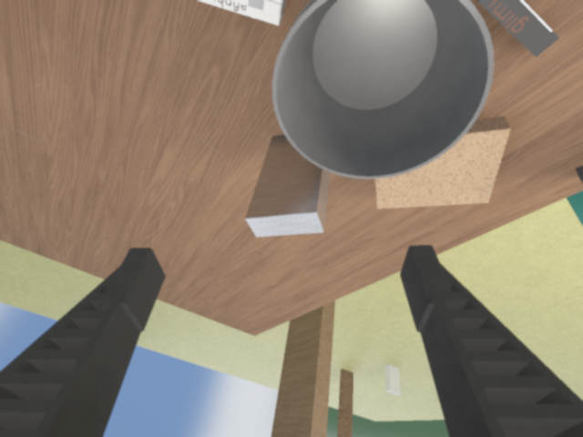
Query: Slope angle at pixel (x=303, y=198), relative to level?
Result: 90°
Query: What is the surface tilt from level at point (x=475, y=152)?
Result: 0°
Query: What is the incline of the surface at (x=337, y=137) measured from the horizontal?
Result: 77°
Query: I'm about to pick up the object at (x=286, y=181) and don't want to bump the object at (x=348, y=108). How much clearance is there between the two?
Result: 0.009 meters
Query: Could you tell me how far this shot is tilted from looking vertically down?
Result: 50°
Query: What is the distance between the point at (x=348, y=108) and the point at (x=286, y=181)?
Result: 0.101 meters
